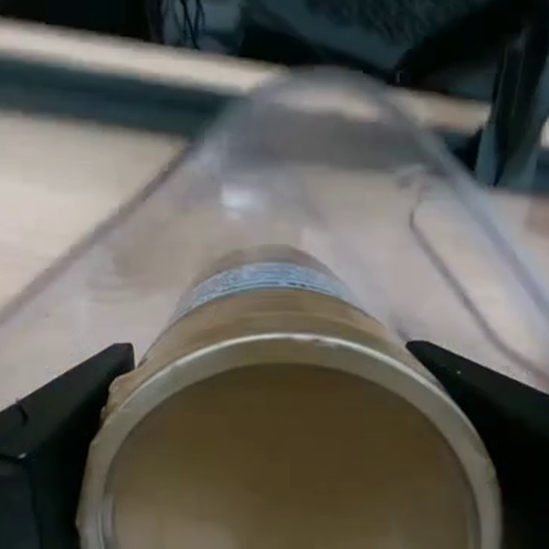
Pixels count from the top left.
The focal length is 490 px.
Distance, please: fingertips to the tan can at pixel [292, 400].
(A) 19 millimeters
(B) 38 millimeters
B
